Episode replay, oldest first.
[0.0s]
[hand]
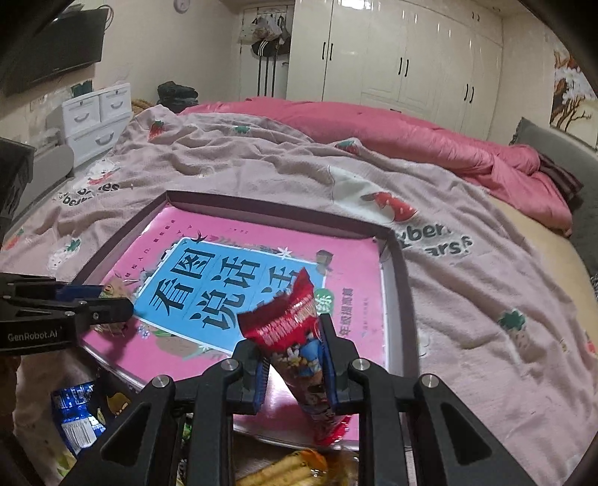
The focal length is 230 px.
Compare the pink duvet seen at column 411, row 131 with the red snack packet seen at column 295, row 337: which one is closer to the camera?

red snack packet

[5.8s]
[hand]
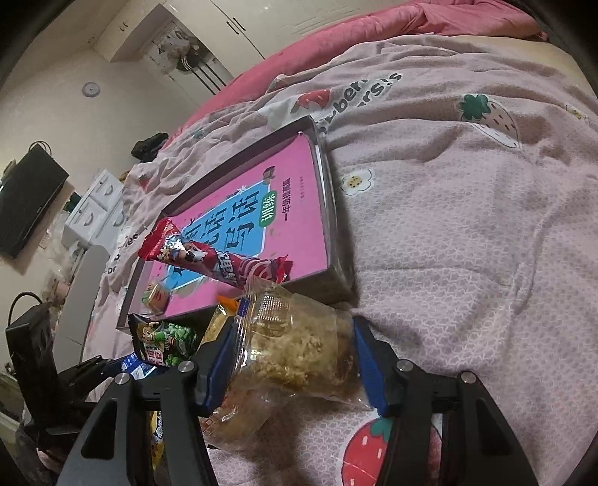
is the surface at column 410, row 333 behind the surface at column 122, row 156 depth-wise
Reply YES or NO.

NO

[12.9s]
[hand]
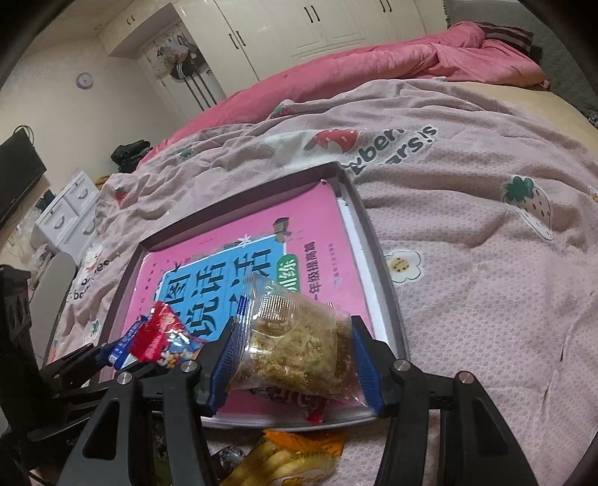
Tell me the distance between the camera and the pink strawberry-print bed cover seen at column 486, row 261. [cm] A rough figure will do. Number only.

13

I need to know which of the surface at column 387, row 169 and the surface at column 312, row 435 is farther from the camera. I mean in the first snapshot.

surface at column 387, row 169

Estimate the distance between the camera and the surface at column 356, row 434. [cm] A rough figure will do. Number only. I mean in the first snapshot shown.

11

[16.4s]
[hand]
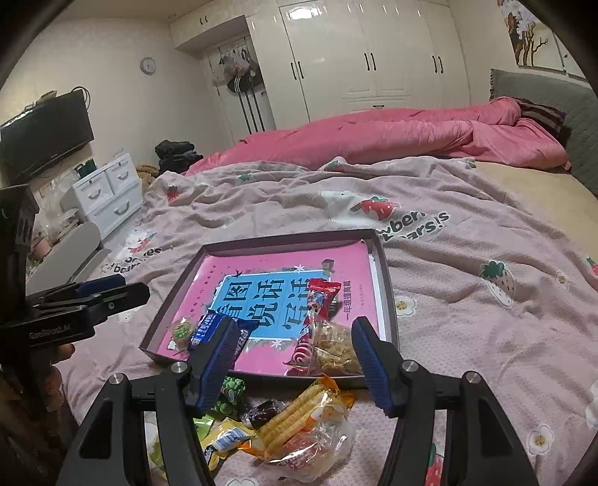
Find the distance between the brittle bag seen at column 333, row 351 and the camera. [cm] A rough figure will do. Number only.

19

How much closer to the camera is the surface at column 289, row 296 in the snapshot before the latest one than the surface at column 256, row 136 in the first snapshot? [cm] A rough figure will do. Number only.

37

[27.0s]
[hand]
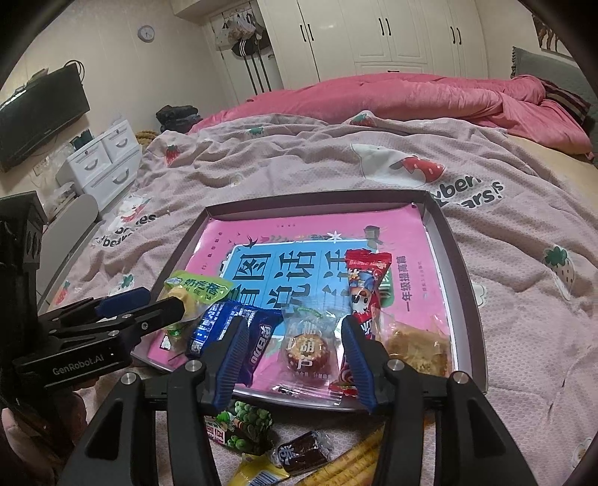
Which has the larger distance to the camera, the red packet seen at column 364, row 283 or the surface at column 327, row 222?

surface at column 327, row 222

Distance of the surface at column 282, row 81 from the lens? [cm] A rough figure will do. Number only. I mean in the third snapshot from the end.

54

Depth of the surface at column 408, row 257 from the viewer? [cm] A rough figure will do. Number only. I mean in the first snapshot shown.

25

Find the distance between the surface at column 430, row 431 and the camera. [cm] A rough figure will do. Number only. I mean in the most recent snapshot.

10

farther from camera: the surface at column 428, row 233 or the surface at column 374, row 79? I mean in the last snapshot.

surface at column 374, row 79

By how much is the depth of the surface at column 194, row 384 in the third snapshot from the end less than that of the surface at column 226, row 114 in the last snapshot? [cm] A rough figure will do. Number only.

70

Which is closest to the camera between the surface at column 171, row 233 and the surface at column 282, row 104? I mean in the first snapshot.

surface at column 171, row 233

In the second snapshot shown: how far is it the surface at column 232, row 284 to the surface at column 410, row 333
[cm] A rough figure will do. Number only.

11

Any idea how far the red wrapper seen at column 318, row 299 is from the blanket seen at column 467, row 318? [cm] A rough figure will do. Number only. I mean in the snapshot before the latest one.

18

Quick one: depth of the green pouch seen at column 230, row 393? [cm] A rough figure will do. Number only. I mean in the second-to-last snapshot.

18

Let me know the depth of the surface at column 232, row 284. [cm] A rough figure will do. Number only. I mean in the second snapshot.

15

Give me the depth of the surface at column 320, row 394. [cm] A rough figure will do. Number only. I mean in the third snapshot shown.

9

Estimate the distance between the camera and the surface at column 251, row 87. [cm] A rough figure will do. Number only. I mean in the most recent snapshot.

246

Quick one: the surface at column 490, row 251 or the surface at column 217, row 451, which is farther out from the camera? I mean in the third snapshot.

surface at column 490, row 251

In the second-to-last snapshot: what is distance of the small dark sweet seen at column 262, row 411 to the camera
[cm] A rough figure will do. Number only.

17

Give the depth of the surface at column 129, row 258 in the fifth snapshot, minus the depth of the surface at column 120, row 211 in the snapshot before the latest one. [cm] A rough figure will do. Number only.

-86

